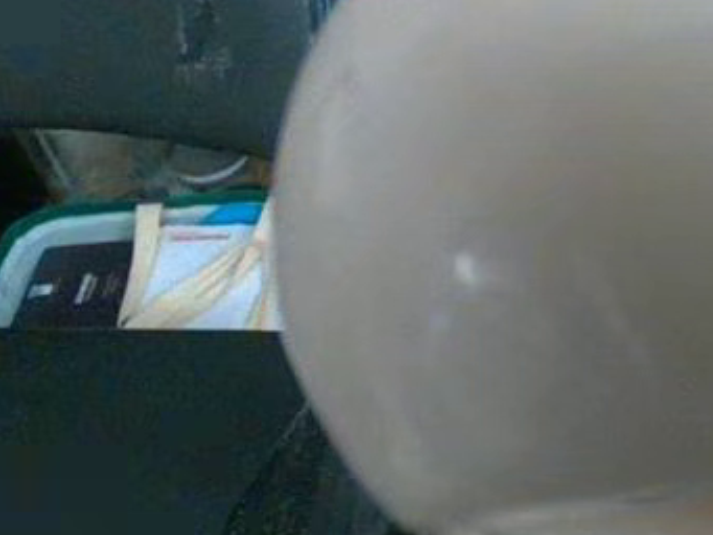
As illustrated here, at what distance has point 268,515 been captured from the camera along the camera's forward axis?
69mm

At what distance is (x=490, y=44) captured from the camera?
0.07m

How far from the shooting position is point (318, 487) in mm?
70

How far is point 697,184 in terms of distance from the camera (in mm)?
60

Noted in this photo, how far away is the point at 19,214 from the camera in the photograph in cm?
99.5

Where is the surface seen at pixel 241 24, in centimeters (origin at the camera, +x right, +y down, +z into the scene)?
(-4.5, -9.8, 35.2)

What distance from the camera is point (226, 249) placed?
83.9cm

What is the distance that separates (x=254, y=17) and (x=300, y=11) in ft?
0.06

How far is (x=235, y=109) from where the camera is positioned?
1.198 ft

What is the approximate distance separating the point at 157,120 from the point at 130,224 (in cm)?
51.5

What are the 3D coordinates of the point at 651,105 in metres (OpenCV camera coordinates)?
(0.022, -0.012, 0.061)

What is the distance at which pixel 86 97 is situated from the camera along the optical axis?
0.38 m

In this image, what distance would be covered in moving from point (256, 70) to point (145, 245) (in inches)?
20.50

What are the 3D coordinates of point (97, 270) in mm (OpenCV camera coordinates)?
(-244, 4, 853)

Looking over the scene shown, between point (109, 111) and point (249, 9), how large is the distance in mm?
80

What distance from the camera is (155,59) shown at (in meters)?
0.37

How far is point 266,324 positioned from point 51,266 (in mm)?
236
